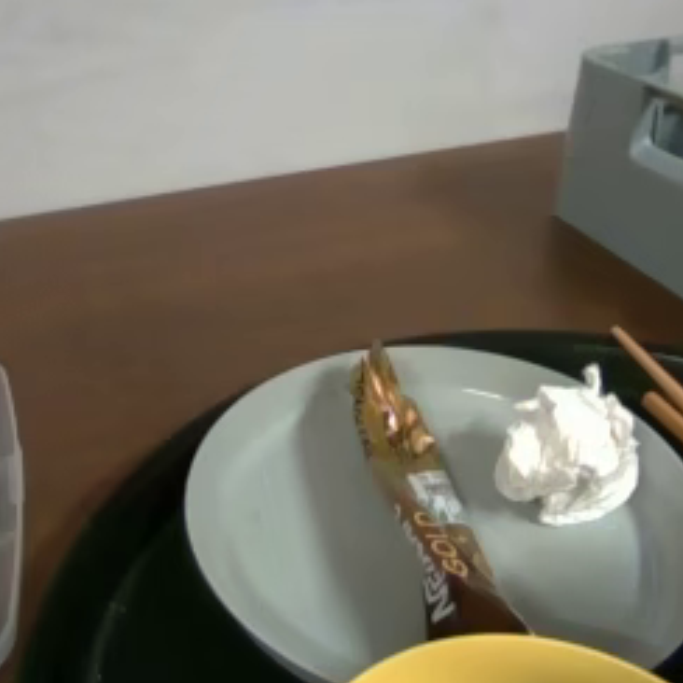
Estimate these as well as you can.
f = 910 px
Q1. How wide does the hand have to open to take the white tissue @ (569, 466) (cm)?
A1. 5.6 centimeters

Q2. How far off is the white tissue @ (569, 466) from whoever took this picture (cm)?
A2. 32.8 centimeters

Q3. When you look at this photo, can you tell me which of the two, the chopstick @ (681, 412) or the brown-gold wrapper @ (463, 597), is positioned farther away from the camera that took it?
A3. the chopstick

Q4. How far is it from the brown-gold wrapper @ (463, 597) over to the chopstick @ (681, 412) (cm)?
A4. 15.9 centimeters

